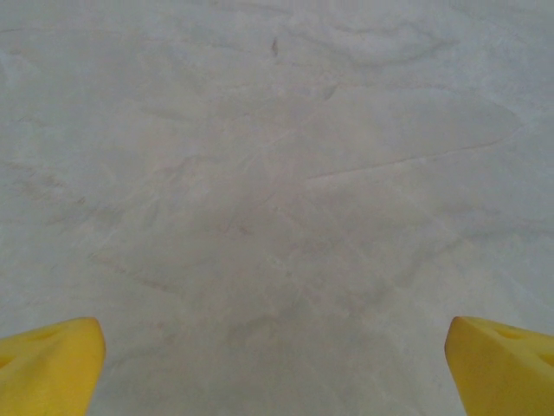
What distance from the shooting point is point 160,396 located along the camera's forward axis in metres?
0.13

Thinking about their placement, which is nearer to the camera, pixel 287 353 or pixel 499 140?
pixel 287 353

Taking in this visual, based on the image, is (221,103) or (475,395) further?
(221,103)

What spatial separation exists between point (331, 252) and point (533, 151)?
0.391 feet

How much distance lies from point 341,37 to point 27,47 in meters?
0.18

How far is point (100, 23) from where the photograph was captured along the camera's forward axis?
0.20 metres

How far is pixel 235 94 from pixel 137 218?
8.2 cm

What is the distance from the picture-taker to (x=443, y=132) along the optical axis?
0.571ft

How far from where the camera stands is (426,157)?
0.17m

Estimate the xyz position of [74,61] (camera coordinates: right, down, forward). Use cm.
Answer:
(-11.0, -8.2, 18.7)

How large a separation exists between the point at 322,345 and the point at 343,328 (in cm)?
1.1

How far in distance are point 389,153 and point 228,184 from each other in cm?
8.1

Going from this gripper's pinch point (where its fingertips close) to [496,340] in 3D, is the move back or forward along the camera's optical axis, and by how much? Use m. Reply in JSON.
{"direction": "back", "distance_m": 0.018}

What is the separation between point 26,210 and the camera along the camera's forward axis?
0.15 m

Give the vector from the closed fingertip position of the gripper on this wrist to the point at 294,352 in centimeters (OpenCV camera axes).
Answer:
(0.8, 2.2, 4.2)

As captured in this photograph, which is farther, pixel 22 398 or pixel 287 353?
pixel 287 353

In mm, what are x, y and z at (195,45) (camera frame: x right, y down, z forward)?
(-44, -93, 192)

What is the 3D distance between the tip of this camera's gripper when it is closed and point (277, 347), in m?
0.05

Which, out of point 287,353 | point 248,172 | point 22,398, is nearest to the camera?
point 22,398

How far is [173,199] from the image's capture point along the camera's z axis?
0.16 m

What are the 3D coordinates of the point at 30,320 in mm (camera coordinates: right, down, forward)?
(-99, 45, 138)

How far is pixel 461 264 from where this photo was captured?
5.87 inches

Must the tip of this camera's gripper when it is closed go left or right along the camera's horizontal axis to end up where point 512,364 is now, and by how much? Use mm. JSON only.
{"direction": "right", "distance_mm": 49}

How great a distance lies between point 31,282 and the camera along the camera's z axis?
0.14m

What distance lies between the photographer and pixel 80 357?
3.30 inches

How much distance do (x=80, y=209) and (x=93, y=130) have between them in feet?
0.14

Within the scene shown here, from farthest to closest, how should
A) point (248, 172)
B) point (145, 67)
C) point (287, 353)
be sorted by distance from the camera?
point (145, 67) > point (248, 172) > point (287, 353)
